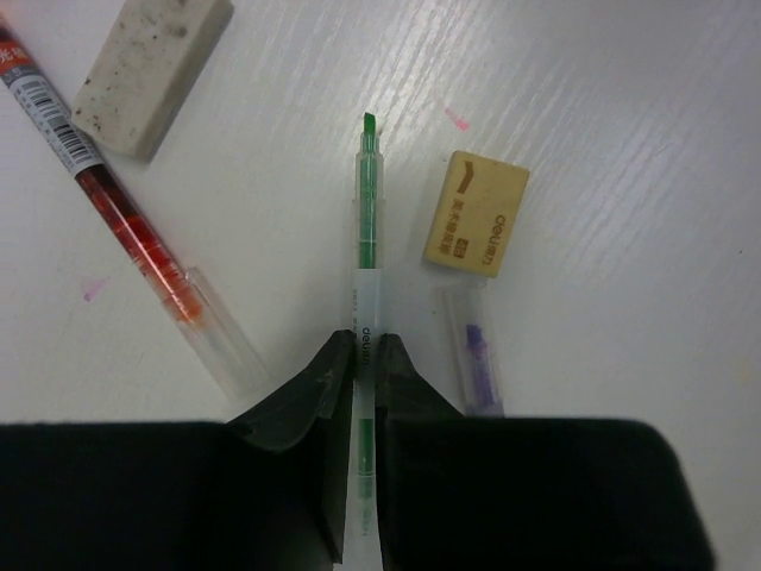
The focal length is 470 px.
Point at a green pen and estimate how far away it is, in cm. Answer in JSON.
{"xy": [369, 202], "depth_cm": 13.9}
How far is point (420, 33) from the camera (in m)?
0.131
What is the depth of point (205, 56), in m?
0.133
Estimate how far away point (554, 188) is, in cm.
13.9
